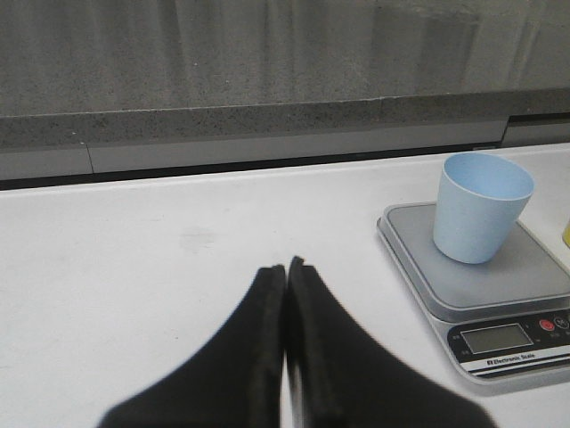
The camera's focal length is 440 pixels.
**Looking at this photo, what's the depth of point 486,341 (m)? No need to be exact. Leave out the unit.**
0.36

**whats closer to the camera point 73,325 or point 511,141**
point 73,325

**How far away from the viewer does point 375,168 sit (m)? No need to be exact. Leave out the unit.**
0.60

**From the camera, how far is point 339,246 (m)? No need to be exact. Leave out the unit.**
0.47

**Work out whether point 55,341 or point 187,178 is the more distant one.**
point 187,178

